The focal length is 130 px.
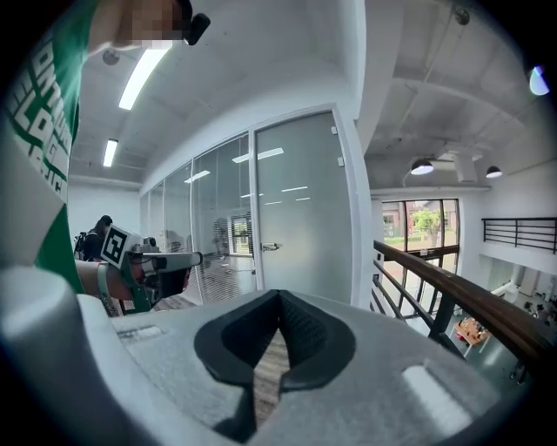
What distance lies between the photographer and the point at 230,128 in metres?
1.389

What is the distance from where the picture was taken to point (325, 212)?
106.6 centimetres

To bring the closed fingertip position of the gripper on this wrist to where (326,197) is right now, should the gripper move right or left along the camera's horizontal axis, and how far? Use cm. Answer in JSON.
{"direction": "right", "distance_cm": 38.8}

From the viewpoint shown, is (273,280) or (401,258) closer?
(401,258)

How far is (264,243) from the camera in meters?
1.283

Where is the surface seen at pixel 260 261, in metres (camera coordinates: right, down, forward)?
(-0.206, 0.396, 1.280)

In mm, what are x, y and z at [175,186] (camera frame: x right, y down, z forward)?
(-1796, -603, 1843)

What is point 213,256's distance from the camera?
152.6cm

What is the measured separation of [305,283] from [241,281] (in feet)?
2.365

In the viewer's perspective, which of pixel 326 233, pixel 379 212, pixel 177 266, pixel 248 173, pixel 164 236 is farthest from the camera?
pixel 379 212

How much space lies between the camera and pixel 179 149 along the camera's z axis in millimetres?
1833

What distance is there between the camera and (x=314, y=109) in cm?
102.0

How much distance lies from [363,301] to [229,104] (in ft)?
9.105

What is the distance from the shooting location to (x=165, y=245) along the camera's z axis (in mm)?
1995

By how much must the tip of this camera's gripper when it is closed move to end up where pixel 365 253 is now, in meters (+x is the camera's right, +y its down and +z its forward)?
(0.642, 0.180, 0.781)

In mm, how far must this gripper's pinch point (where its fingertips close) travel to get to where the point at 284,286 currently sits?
1246

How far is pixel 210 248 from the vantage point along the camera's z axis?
60.67 inches

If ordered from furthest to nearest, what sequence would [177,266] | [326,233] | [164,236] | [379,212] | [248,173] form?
[379,212] > [164,236] > [248,173] > [326,233] > [177,266]

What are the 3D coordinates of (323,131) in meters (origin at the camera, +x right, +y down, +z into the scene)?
(0.387, -0.832, 1.043)

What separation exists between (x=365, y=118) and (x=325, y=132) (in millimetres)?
389

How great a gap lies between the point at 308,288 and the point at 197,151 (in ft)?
7.452

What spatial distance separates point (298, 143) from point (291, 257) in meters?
1.076

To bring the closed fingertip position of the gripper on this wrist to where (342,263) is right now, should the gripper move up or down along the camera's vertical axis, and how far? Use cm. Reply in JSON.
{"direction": "down", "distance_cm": 29.0}

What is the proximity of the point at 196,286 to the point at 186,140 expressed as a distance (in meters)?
2.398

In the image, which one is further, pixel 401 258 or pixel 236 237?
pixel 236 237

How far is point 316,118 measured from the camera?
105.9 cm

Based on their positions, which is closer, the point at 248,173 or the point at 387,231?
the point at 248,173
